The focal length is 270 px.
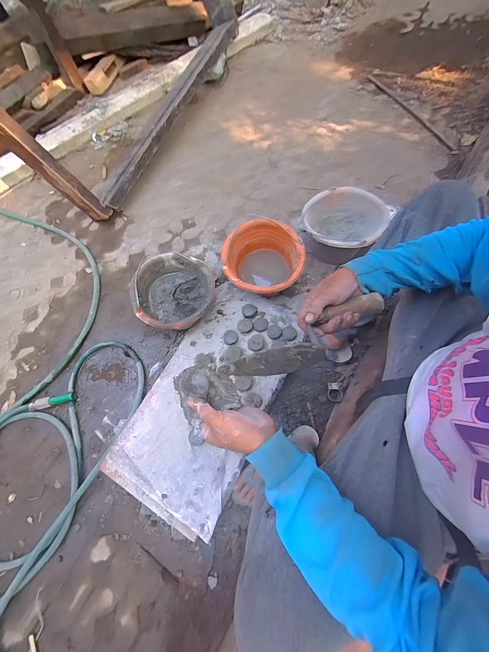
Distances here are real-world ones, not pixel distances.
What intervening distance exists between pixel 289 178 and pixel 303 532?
1197 mm

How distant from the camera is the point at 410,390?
0.431 meters

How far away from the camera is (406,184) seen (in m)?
1.055

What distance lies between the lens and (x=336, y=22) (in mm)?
1456

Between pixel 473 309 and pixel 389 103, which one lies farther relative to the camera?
pixel 389 103

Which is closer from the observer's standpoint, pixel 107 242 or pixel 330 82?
pixel 107 242

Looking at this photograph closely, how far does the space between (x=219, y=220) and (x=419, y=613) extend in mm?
1121

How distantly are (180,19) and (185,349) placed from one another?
6.125ft

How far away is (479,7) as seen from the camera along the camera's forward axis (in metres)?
1.271

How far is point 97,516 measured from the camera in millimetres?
721

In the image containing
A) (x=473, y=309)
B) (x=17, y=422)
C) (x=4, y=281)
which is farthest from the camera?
(x=4, y=281)

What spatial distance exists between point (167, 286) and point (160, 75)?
1.327 m

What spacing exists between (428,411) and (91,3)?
2536 mm

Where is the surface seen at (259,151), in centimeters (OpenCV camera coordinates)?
(7.2, -82.7, 126.6)

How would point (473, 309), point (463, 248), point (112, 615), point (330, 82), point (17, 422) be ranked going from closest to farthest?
point (463, 248)
point (473, 309)
point (112, 615)
point (17, 422)
point (330, 82)

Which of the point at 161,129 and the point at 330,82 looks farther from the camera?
the point at 330,82

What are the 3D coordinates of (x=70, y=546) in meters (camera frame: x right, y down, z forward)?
(-0.453, 0.574, 0.696)

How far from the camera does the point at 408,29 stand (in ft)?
4.438

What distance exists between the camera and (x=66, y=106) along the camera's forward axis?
1.455 metres

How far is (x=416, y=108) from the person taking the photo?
1.173m

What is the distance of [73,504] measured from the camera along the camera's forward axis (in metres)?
0.693

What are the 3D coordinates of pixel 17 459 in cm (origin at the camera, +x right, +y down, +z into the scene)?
(-66.6, 39.3, 78.6)

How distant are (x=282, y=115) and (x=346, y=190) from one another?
72.9cm
